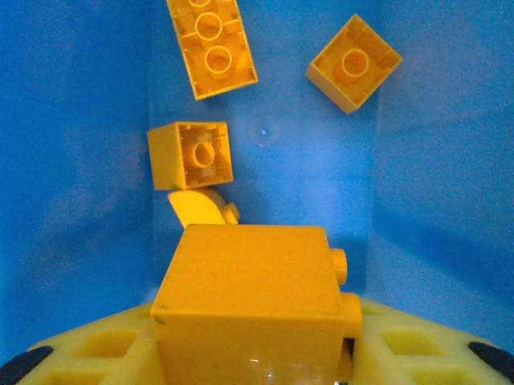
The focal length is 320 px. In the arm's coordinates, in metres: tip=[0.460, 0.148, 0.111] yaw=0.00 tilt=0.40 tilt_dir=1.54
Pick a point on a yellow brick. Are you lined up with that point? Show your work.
Yellow brick: pixel (249, 296)
Where the gripper would land: (258, 312)
Gap right in the image ≈ -0.003 m
Gap up in the image ≈ 0.014 m
Image right, in the arm's axes = (cos(yaw), sin(yaw)) = (cos(0.00), sin(0.00)) = (1.000, 0.000)
Image up, in the arm's axes = (-sin(yaw), cos(yaw)) = (0.000, 1.000)
Move = gap right × image right + gap up × image up = -0.003 × (1.000, 0.000) + 0.014 × (0.000, 1.000) = (-0.003, 0.014) m
New position = tip + move = (0.460, 0.148) + (-0.003, 0.014) = (0.457, 0.162) m
Length of the move = √((-0.003)² + 0.014²) = 0.014 m
Lined up (within 0.02 m)? 0.014 < 0.02, so yes
